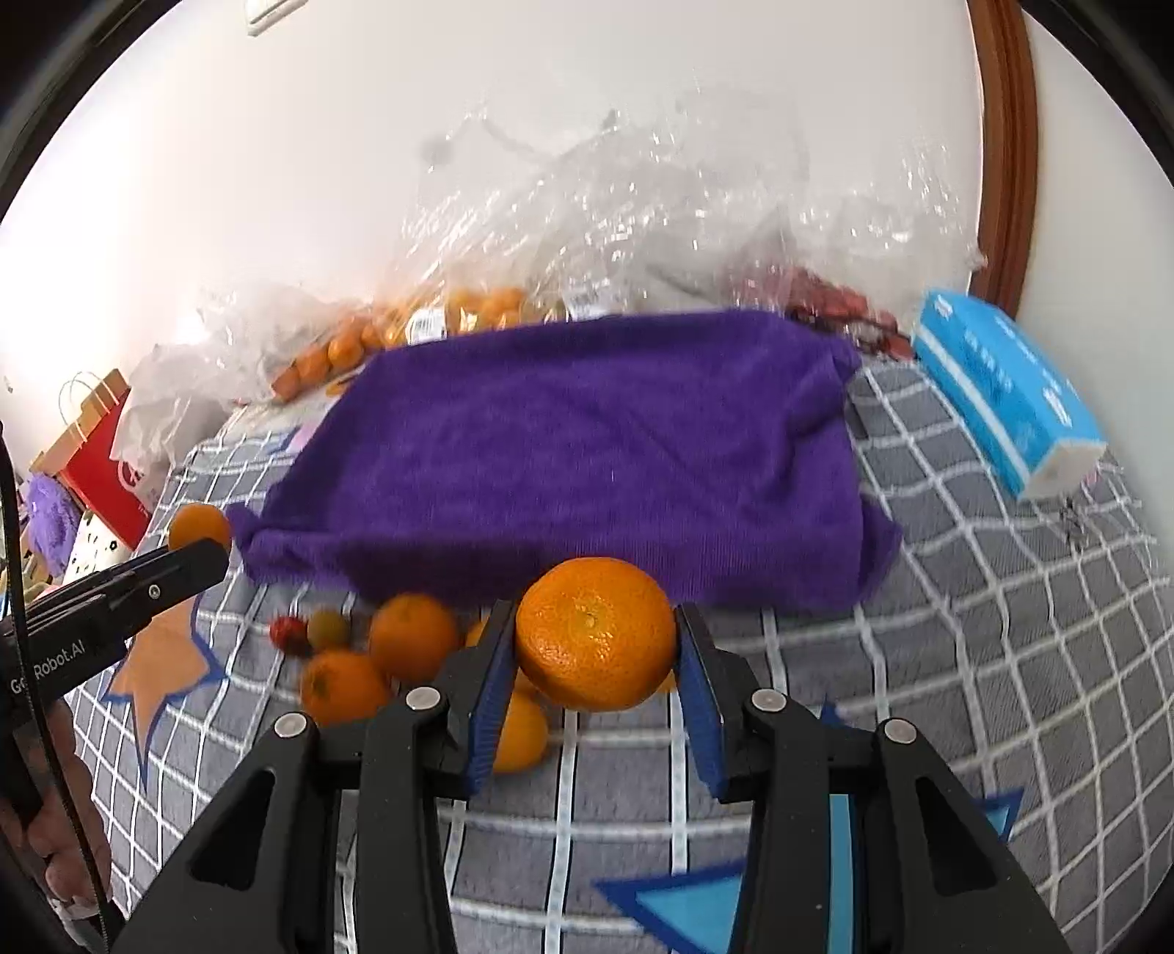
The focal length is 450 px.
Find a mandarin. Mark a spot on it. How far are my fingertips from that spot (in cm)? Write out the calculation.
Where the fingertips would meet: at (599, 625), depth ≈ 12.9 cm
Mandarin: at (594, 633), depth ≈ 9.6 cm
Forward = object depth - fingertip depth = 9.6 - 12.9 = -3.3 cm
Right of the fingertips ≈ -0.1 cm
Down from the fingertips ≈ -0.7 cm
Straight-line distance = sqrt(forward^2 + right^2 + down^2) = sqrt((-3.3)^2 + (-0.1)^2 + (-0.7)^2) = 3.4 cm
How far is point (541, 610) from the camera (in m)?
0.102
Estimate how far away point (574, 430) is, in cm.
28.1
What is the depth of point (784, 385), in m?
0.240
